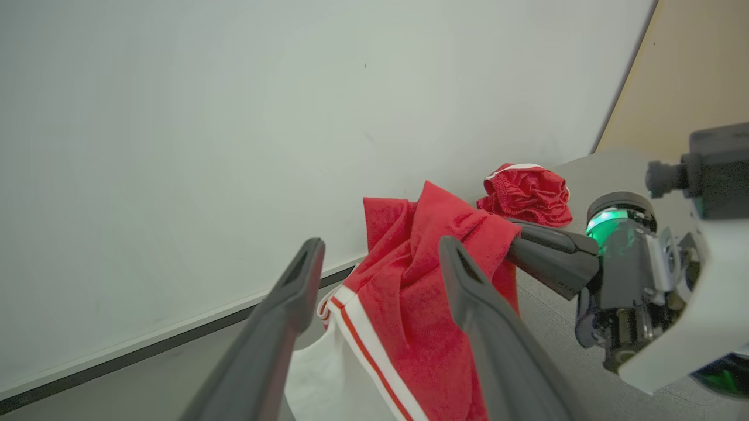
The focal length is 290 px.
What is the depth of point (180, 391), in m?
0.607
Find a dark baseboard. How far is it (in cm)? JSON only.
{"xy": [76, 379], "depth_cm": 58.7}
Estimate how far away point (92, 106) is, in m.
0.416
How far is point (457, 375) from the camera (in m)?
0.167
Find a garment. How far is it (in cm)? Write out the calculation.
Location: (526, 190)
Endpoints: (484, 183), (567, 200)
Apparent size = √((567 - 484)² + (200 - 183)²) = 85 px
Real size ≈ 16.1 cm
Depth = focal length · real size / apparent size = 290 · 16.1 / 85 = 54.9 cm
